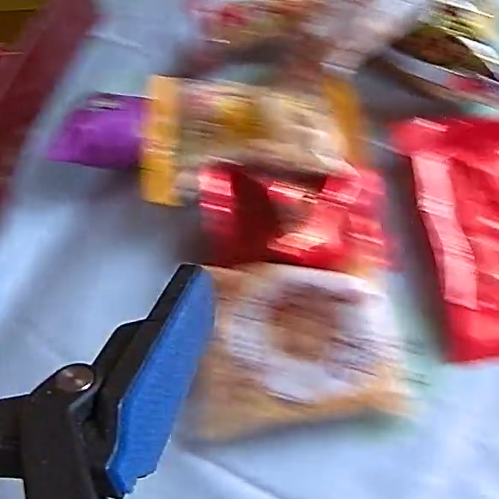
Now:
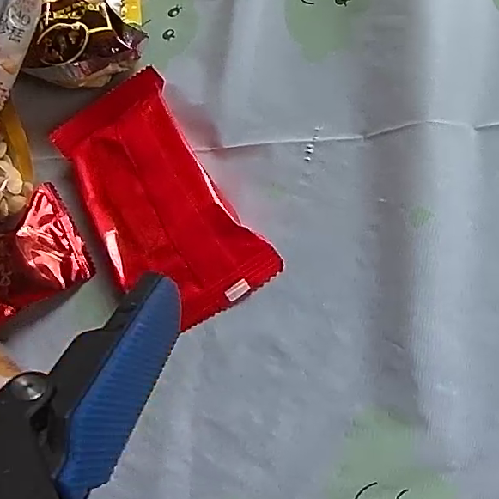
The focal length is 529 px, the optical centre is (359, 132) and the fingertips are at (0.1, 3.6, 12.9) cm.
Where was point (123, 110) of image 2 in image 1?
[492, 145]
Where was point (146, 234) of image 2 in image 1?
[494, 267]
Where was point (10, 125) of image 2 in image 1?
[338, 87]
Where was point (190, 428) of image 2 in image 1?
[461, 446]
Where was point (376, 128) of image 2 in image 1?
out of view
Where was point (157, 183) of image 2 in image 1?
out of view
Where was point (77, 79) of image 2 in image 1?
[440, 87]
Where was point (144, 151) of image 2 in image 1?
out of view
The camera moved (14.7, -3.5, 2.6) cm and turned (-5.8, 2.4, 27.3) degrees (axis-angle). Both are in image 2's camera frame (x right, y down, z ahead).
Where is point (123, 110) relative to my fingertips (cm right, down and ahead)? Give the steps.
Match in image 1: (492, 145)
Lens distortion: noticeable, but triangulation still works here
With the camera's turn undone = (492, 145) rotated by (5.8, -2.4, -27.3) degrees = (449, 36)
Parallax in x = 449 - 123 = 326 px
Pixels from centre = 449 - 359 = 90 px
Depth = (focal length * move right - pixels from centre * move ahead) / parallax = (529 * 14.7 - 90 * 2.6) / 326 = (7776.3 - 234) / 326 = 7542.3 / 326 = 23.1 cm
Right of the camera ≈ -11.2 cm
Down from the camera ≈ -1.1 cm
From the fingertips = (right, down, depth) - fingertips = (-11.2, -1.1, 23.1) - (0.1, 3.6, 12.9) = (-11.3, -4.7, 10.2) cm
Would the fingertips close on that exact spot? no
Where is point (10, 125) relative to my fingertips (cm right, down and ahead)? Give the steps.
Match in image 1: (338, 87)
Lens distortion: too large to triangulate
Depth by eye ≈ 23.3 cm
Right of the camera ≈ -18.3 cm
Down from the camera ≈ -0.4 cm
From the fingertips = (right, down, depth) - fingertips = (-18.3, -0.4, 23.3) - (0.1, 3.6, 12.9) = (-18.4, -4.0, 10.4) cm
Would the fingertips close on that exact spot? no
